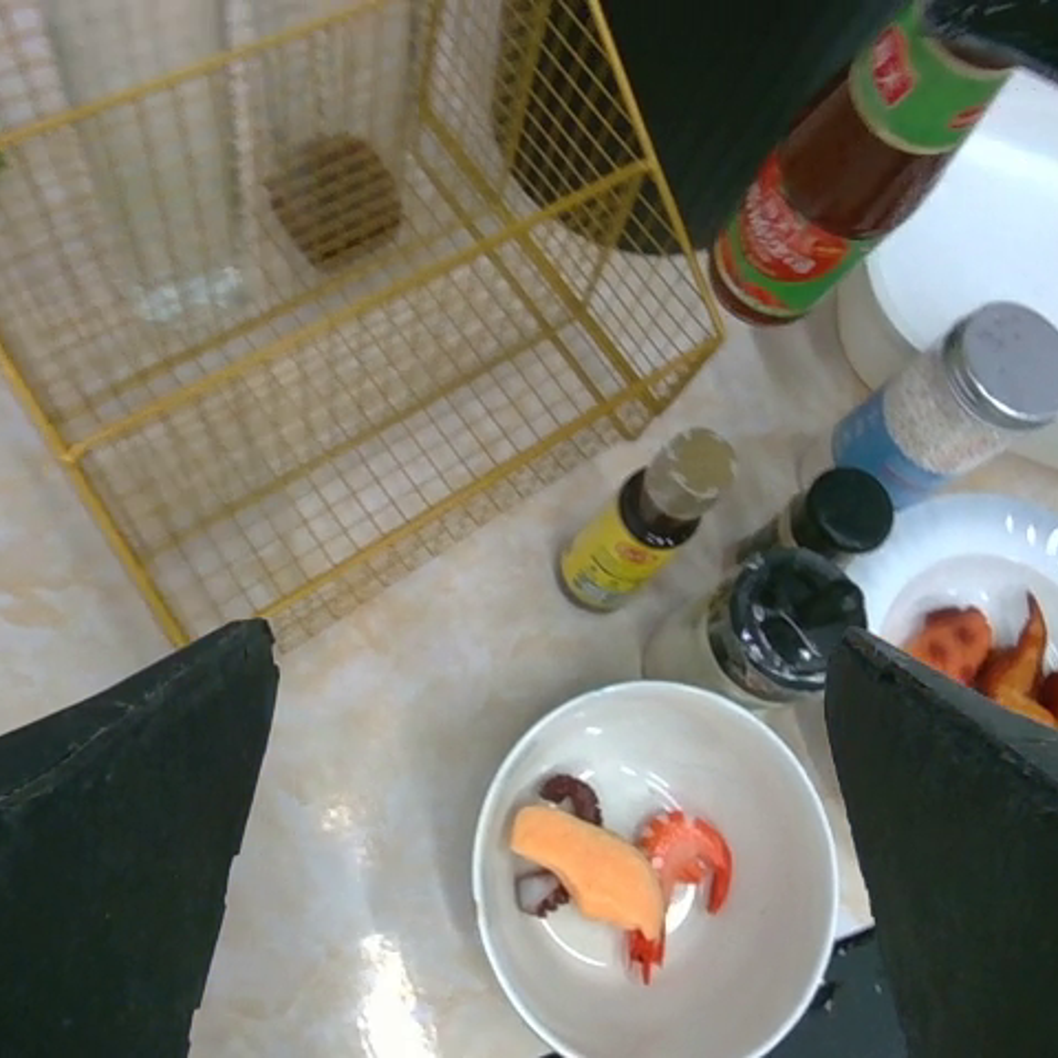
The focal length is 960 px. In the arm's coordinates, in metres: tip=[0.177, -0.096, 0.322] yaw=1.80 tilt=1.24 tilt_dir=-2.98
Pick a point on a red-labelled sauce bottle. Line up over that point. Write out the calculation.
Red-labelled sauce bottle: at (827, 188)
Going straight down, the gripper lands at: (401, 808)
Gap right in the picture ≈ 0.113 m
Gap up in the picture ≈ 0.181 m
Picture right, in the arm's axes = (cos(yaw), sin(yaw)) = (cos(1.80), sin(1.80)) = (-0.227, 0.974)
Picture up, in the arm's axes = (-sin(yaw), cos(yaw)) = (-0.974, -0.227)
Move = gap right × picture right + gap up × picture up = 0.113 × (-0.227, 0.974) + 0.181 × (-0.974, -0.227) = (-0.202, 0.069) m
Goal = tip + move = (0.177, -0.096) + (-0.202, 0.069) = (-0.025, -0.027) m
Distance to move = √((-0.202)² + 0.069²) = 0.213 m
Lined up already (within 0.02 m)? 0.213 ≥ 0.02, so no
